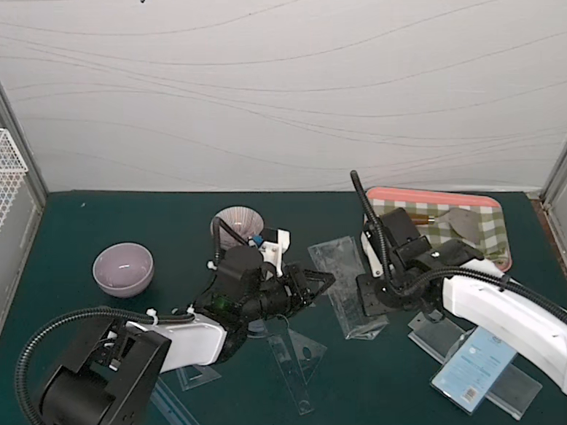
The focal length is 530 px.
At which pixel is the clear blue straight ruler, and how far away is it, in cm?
(174, 412), 90.7 cm
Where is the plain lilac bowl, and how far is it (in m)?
(120, 269), 1.065 m
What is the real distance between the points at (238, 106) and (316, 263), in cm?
39.0
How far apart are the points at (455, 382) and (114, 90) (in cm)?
84.9
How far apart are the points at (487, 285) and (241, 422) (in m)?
0.50
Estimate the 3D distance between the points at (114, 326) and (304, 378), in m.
0.47
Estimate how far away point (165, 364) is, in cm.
55.3
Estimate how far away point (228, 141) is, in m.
1.14
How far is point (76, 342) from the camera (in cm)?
54.5
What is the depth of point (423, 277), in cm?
62.3
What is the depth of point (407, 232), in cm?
70.9
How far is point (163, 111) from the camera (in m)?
1.09
